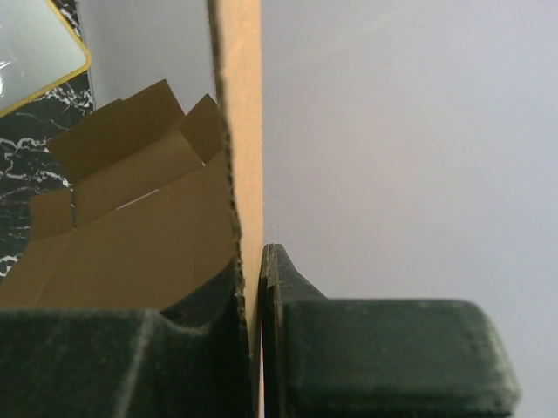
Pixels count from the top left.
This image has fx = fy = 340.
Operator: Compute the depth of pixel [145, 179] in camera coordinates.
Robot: ~0.390 m.
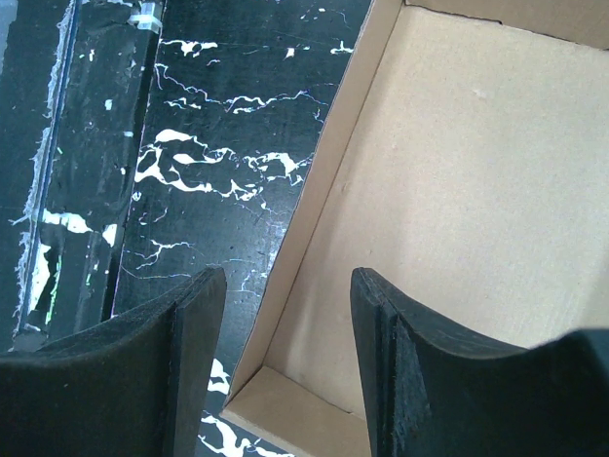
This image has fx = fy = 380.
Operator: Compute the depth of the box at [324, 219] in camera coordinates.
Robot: ~0.239 m.
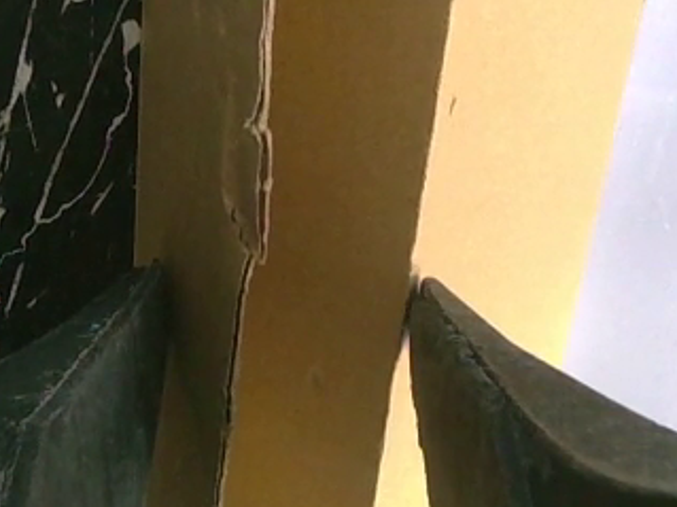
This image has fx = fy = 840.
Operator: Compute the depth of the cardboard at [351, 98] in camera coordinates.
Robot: ~0.130 m.
